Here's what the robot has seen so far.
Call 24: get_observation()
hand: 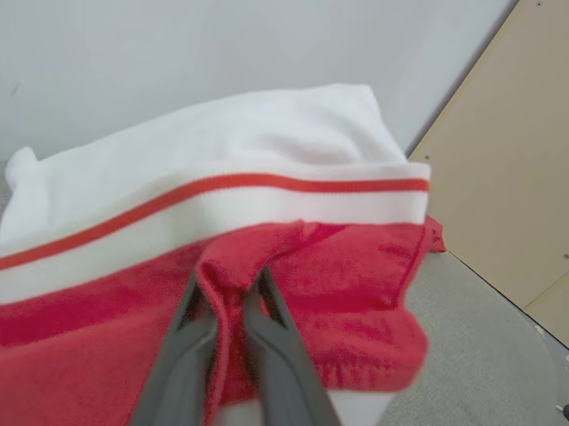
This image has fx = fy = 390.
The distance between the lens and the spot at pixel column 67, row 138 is 0.51 m.
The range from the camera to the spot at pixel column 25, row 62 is 0.41 m.
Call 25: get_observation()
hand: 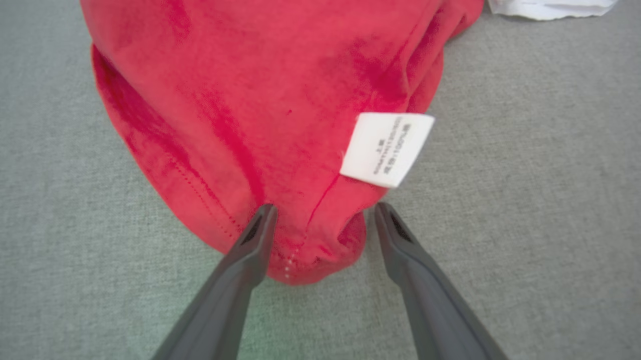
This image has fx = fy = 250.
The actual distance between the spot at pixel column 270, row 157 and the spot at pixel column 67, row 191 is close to 0.09 m.
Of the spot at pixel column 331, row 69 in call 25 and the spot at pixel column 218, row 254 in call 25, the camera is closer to the spot at pixel column 218, row 254 in call 25.
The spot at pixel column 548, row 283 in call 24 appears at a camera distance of 1.28 m.
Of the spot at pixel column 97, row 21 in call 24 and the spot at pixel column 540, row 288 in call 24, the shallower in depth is the spot at pixel column 97, row 21 in call 24.
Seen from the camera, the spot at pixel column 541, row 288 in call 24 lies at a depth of 1.29 m.
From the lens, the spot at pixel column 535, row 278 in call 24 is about 1.29 m away.
